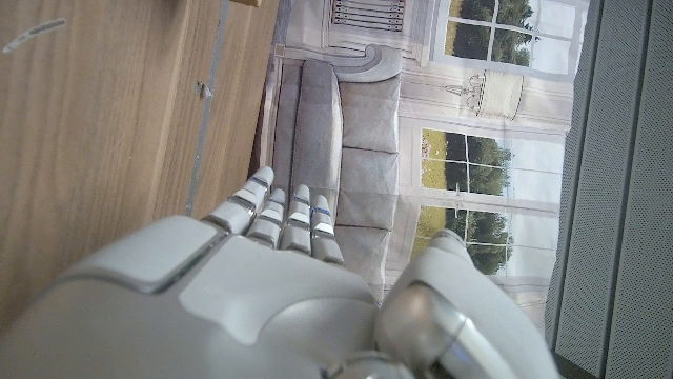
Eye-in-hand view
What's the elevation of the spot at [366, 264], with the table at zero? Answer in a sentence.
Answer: Relative to the table, the height of the spot at [366, 264] is 0.341 meters.
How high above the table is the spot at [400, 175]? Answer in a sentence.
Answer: Measured up from the table, the spot at [400, 175] is at 0.375 meters.
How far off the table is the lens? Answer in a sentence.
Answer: The camera is 0.167 meters above the table.
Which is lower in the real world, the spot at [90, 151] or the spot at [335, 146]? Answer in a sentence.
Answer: The one that's lower is the spot at [90, 151].
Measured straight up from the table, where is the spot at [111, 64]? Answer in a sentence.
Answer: Measured up from the table, the spot at [111, 64] is at 0.000 meters.
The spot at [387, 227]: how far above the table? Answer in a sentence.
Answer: Relative to the table, the height of the spot at [387, 227] is 0.371 meters.
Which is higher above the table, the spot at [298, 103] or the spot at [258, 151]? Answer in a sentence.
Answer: Of the spot at [298, 103] and the spot at [258, 151], the spot at [298, 103] is higher.
